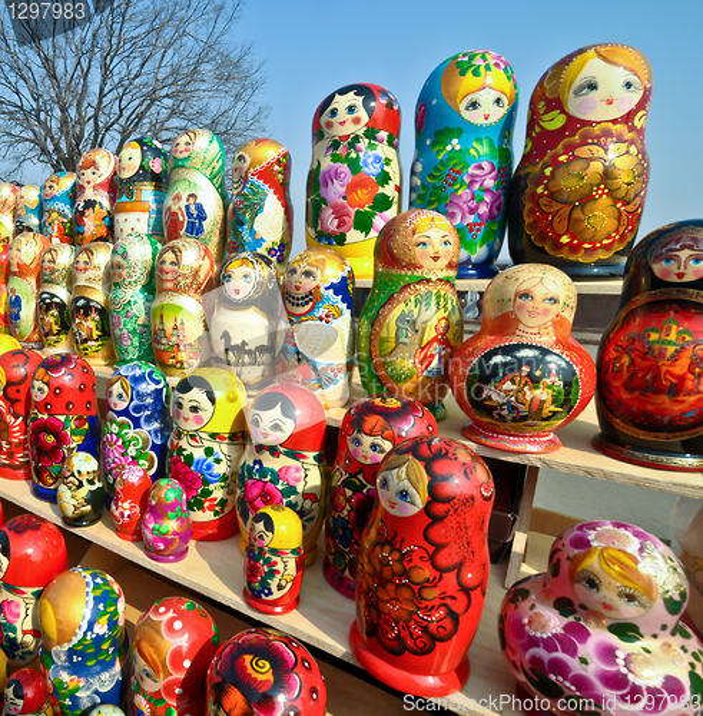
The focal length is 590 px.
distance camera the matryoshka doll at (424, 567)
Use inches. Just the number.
16.8
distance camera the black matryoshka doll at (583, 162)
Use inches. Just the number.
21.4
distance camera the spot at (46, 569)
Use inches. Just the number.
23.4
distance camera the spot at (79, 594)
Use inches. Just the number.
19.6
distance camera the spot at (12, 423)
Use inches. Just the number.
28.4
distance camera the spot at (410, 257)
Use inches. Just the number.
21.7
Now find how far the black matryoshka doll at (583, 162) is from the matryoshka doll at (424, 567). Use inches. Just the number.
15.3
